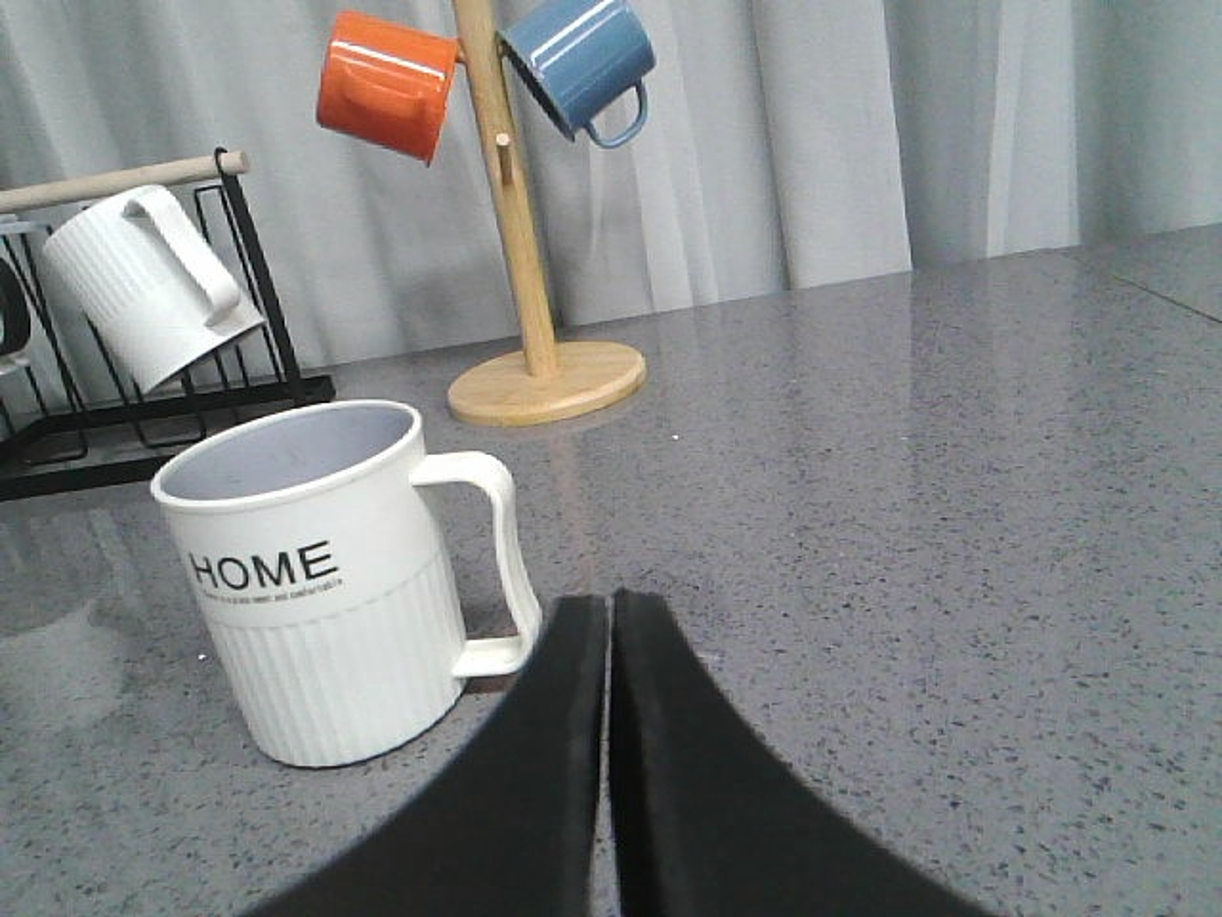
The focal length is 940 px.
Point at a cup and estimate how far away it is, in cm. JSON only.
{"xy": [327, 575], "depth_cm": 27.4}
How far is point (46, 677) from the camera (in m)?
0.38
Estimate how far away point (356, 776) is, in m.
0.30
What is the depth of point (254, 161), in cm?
72.6
